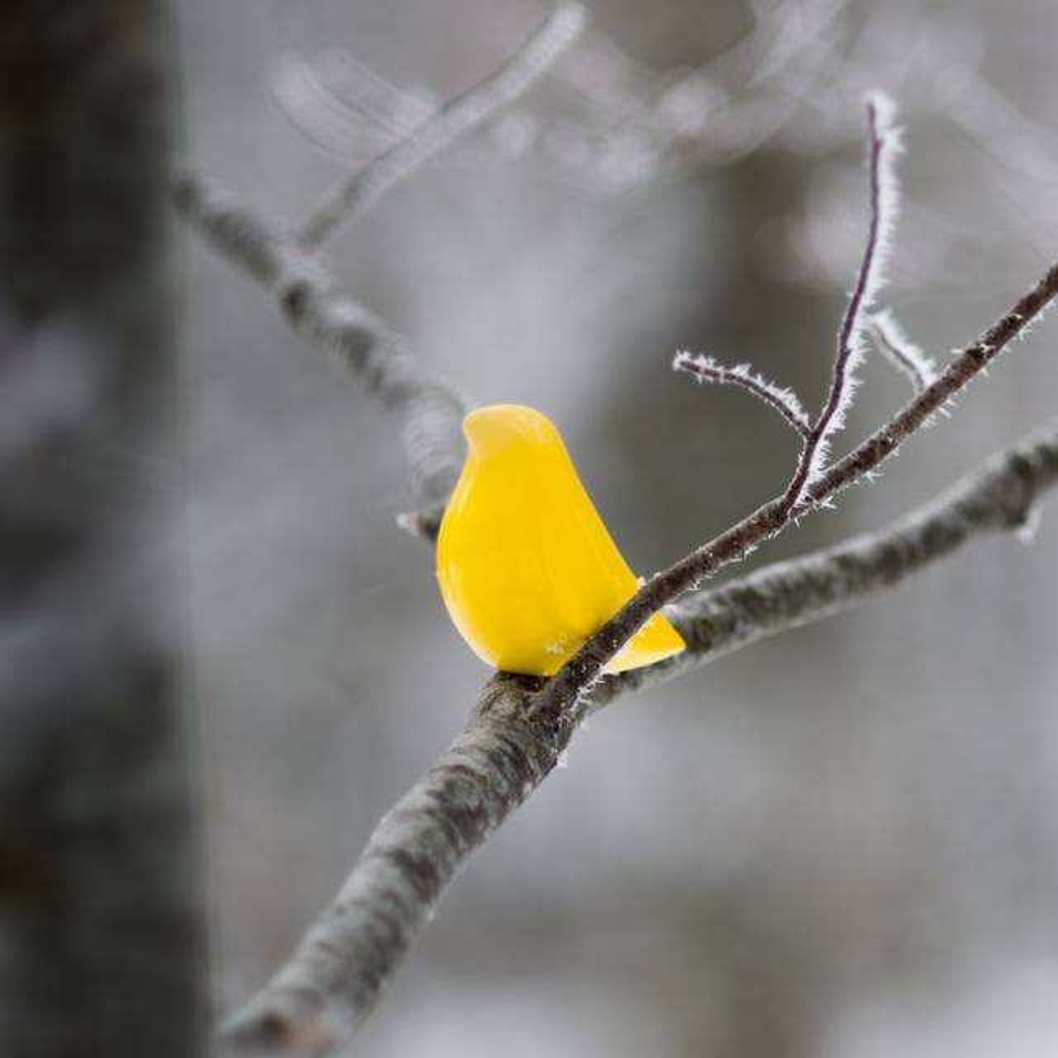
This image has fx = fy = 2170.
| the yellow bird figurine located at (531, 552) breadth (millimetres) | 46 |
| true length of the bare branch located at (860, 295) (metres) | 0.097 |
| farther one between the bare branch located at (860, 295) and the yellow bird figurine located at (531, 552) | yellow bird figurine |
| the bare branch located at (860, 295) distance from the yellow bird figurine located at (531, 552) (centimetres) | 13.0 |
